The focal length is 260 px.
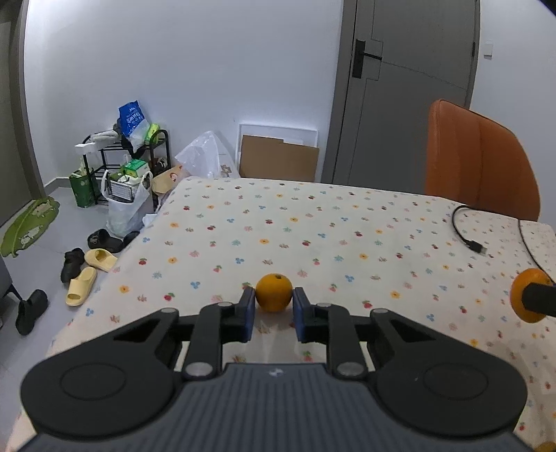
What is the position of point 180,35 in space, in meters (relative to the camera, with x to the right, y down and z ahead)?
(-0.539, -1.112, 1.073)

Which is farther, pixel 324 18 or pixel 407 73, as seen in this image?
pixel 407 73

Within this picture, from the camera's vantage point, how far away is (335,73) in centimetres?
117.2

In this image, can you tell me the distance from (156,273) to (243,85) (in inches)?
53.49

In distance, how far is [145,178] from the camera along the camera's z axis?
121.9 cm

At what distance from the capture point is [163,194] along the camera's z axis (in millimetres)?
1364

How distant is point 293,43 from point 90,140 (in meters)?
1.337

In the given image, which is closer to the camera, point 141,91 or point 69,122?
point 141,91

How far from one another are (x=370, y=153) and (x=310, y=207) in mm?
1294

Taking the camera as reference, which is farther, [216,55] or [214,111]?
[214,111]

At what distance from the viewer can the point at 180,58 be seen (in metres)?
1.160

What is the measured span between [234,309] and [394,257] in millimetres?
165

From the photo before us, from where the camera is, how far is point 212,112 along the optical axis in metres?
1.342

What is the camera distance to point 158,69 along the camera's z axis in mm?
1192

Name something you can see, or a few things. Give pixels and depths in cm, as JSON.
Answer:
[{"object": "small round orange", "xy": [274, 292], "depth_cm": 14.9}, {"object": "flower-printed tablecloth", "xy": [313, 236], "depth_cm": 23.1}]

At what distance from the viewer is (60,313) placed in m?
0.830

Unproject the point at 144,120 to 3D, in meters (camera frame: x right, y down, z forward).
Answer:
(-0.790, -0.673, 1.306)

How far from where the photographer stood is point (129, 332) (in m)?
0.075
